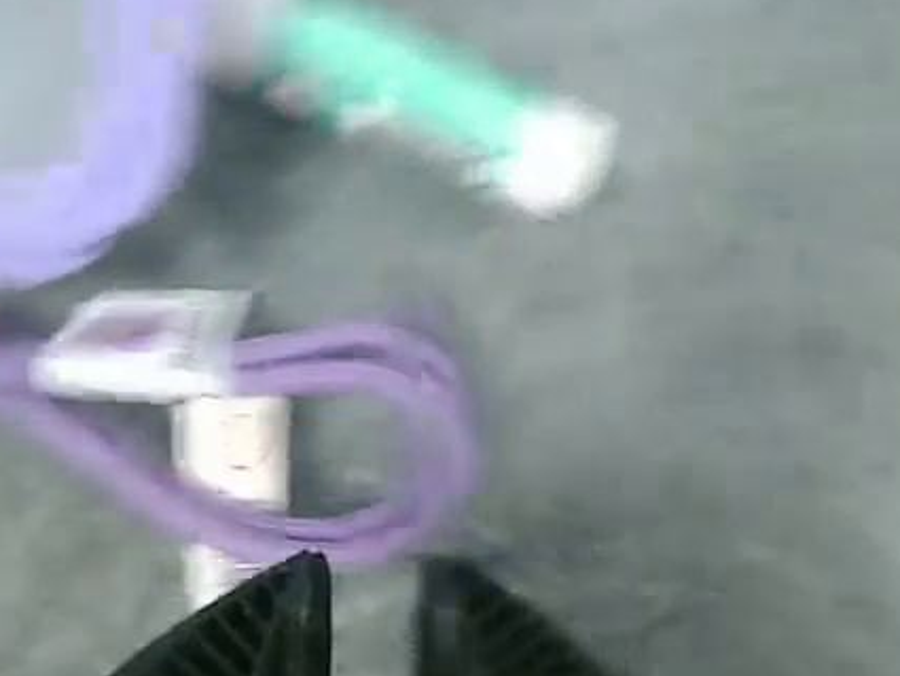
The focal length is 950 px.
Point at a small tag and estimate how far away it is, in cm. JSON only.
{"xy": [130, 346], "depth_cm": 17.2}
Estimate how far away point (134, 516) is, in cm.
18.6
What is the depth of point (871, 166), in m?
0.220
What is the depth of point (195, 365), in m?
0.170
